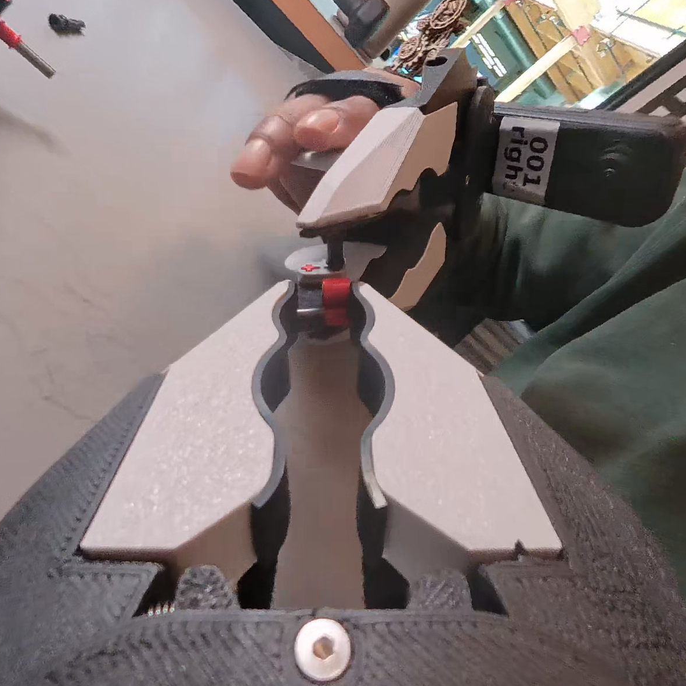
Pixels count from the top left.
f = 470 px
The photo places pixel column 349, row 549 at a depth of 201 mm.
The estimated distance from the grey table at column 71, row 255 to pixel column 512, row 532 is 176 mm.
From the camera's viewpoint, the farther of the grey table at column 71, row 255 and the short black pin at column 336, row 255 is the grey table.
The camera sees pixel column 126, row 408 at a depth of 86 mm.
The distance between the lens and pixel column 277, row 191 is 216 mm.
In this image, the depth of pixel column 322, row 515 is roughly 200 mm.
